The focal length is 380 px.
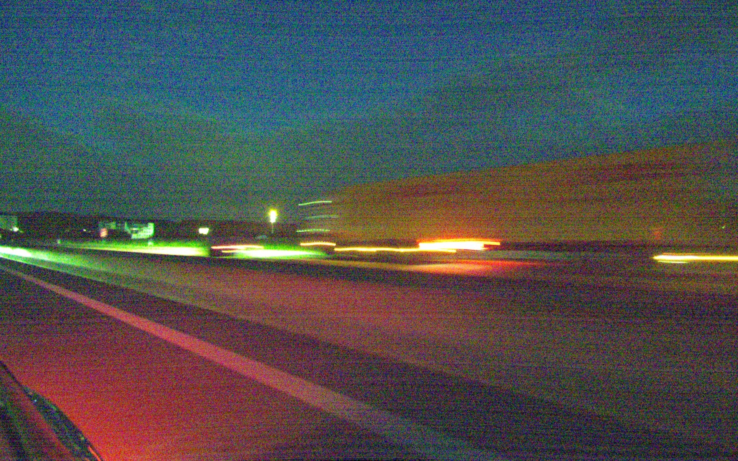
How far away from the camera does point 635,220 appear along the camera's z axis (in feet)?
40.6

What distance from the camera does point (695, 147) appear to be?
1134 cm

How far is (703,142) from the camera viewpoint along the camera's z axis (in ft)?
36.8

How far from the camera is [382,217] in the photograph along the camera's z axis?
19.3 m

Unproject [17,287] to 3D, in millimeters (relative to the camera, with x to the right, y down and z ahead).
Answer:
(-10222, 1684, 11327)

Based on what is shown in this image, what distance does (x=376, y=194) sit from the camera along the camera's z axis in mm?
19559

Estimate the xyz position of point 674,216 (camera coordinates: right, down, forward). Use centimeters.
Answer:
(950, -36, 1172)

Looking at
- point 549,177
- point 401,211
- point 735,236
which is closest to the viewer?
point 735,236

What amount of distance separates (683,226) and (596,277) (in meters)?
2.77

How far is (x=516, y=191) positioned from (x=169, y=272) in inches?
519

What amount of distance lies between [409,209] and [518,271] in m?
5.64

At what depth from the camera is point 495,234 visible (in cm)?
1547

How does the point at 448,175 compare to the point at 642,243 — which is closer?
the point at 642,243

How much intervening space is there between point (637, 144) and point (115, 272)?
1665cm

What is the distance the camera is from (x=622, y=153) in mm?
12546

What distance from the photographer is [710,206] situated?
1114cm

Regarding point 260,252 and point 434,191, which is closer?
point 434,191

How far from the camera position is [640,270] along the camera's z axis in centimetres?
1236

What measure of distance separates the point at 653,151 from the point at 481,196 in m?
5.79

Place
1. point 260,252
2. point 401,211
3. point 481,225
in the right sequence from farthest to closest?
point 260,252
point 401,211
point 481,225

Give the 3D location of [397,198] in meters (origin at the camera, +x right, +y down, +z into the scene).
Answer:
(1.67, -1.47, 18.67)

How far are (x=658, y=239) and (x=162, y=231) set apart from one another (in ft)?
279

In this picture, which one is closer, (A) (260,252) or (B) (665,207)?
(B) (665,207)
